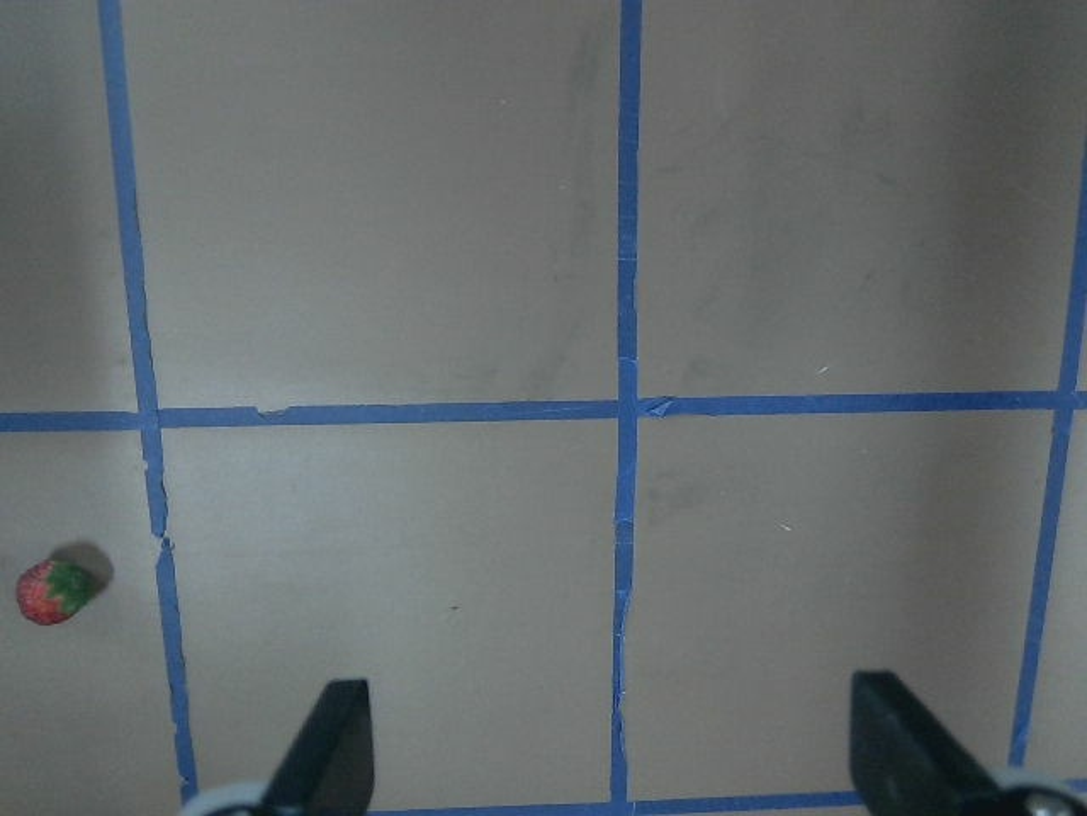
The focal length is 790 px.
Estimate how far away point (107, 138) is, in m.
0.368
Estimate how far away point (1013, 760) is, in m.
0.462
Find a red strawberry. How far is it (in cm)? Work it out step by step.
Pixel: (55, 587)
Opposite edges: (30, 569), (74, 613)
Size in the image = sqrt((74 - 30)**2 + (613 - 569)**2) = 62 px
Actual size ~ 3.0 cm
Distance from the camera = focal length * actual size / size in the image = 790 * 3.0 / 62 = 38.2 cm
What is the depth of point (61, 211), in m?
0.374
